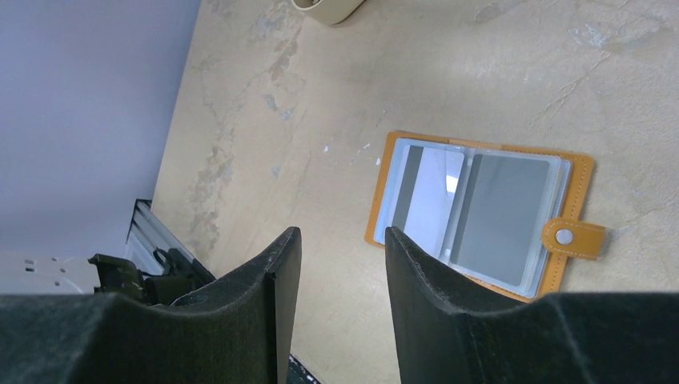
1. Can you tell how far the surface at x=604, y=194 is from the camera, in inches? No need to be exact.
That's 8 inches.
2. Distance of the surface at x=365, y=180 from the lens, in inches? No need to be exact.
It's about 13 inches away.
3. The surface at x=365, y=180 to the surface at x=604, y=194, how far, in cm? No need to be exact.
approx 19 centimetres
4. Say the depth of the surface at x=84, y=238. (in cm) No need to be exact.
The surface at x=84, y=238 sits about 65 centimetres away.
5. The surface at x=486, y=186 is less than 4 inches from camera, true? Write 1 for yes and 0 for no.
0
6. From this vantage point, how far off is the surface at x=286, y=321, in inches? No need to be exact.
4 inches from the camera.
